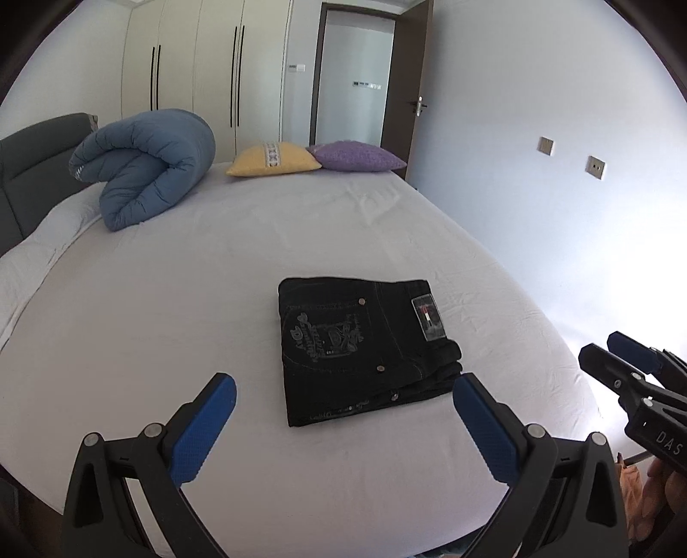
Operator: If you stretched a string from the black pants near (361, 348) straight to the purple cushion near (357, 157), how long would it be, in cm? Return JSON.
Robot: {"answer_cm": 103.0}
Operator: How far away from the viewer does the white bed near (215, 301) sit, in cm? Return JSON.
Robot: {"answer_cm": 48.8}
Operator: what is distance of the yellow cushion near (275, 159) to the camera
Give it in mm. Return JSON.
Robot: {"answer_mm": 1017}
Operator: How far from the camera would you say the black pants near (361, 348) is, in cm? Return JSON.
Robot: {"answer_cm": 41.6}
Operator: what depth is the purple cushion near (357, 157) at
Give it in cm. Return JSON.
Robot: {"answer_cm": 112.1}
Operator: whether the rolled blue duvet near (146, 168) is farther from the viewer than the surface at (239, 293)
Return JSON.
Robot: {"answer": true}
